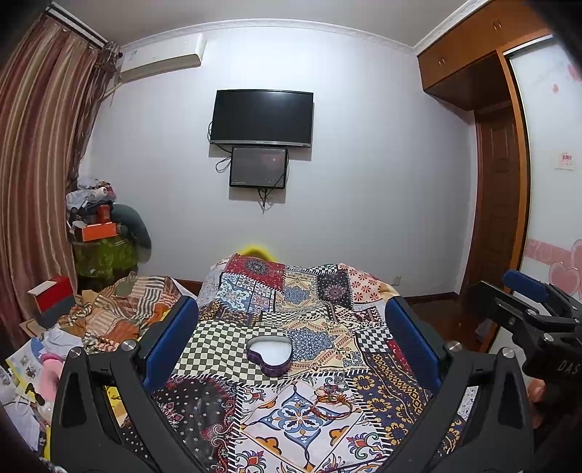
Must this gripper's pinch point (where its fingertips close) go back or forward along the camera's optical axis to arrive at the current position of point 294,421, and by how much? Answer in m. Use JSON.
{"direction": "forward", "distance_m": 0.103}

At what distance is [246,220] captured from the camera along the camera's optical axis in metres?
1.637

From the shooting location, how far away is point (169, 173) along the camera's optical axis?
151.6 centimetres

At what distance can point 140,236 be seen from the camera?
1472 millimetres

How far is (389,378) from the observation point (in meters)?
0.346

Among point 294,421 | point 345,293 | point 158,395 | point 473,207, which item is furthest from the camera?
point 473,207

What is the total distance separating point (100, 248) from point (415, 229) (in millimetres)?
2480

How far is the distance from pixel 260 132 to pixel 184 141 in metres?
0.613

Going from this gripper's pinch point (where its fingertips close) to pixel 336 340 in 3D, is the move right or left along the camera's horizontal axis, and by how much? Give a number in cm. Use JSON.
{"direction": "right", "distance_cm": 10.3}

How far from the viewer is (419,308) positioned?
1805mm

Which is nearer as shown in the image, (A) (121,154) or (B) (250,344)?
(B) (250,344)

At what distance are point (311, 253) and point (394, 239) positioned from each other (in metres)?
0.722

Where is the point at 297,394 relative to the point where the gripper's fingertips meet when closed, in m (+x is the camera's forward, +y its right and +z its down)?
(0.168, 0.010, 0.228)

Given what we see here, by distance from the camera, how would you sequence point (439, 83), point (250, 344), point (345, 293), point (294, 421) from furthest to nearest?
point (439, 83) > point (345, 293) > point (250, 344) > point (294, 421)

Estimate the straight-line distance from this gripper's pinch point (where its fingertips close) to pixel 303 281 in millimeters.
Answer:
843

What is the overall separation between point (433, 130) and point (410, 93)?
39.9 centimetres

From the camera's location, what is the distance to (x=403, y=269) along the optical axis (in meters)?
1.818

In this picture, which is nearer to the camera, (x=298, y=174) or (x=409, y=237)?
(x=298, y=174)

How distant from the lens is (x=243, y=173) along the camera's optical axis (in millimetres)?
1496

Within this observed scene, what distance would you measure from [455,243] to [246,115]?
87.95 inches

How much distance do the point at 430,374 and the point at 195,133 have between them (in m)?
1.823

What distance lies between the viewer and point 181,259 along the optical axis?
165.2 cm

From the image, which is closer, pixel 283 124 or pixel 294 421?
pixel 294 421

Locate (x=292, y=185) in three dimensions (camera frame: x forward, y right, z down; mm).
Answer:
(1609, 5, -360)

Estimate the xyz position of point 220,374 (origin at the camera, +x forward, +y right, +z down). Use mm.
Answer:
(346, -133, 263)

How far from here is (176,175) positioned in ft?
5.006

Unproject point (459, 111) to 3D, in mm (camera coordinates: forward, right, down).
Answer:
(1570, 1763, -1286)
